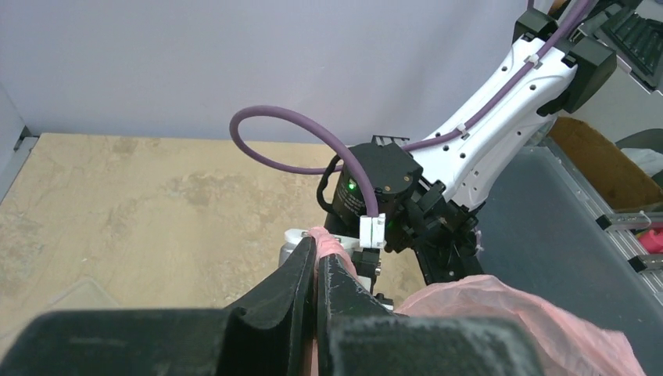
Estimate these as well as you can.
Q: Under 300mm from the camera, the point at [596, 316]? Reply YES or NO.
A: NO
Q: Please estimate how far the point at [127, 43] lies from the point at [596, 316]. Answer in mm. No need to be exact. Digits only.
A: 999
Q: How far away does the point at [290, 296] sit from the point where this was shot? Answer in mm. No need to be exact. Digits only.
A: 83
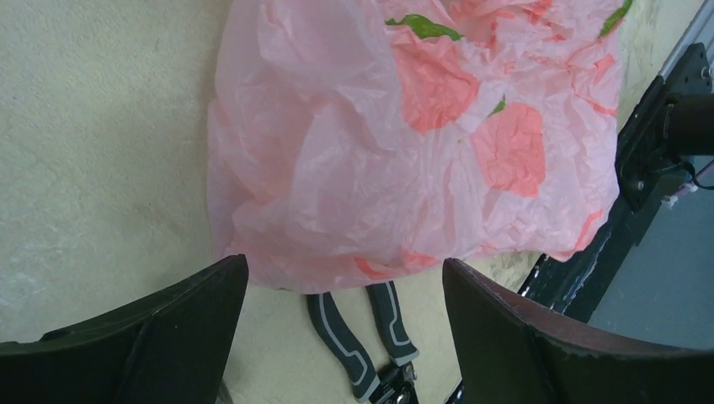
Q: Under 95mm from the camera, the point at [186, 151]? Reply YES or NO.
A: NO
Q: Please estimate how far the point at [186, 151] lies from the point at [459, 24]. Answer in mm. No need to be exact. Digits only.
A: 146
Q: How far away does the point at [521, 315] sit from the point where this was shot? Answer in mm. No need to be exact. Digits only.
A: 86
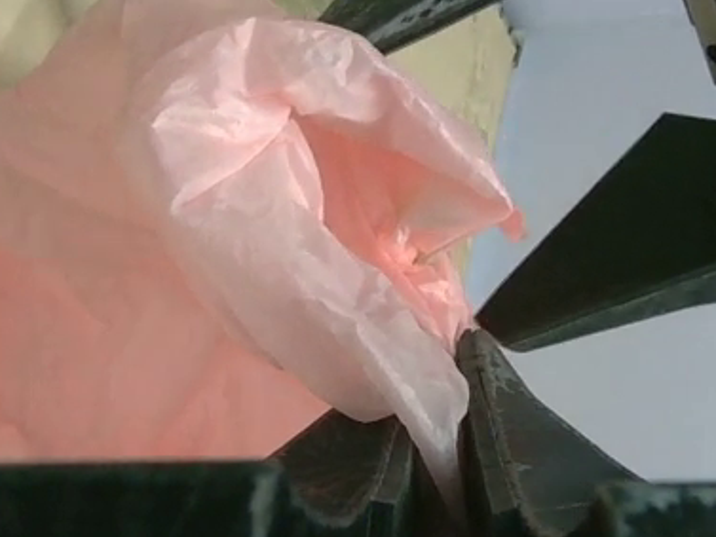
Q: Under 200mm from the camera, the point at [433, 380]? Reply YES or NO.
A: YES
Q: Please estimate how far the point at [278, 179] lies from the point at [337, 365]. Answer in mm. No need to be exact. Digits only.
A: 26
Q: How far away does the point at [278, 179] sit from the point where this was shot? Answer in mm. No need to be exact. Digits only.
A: 111
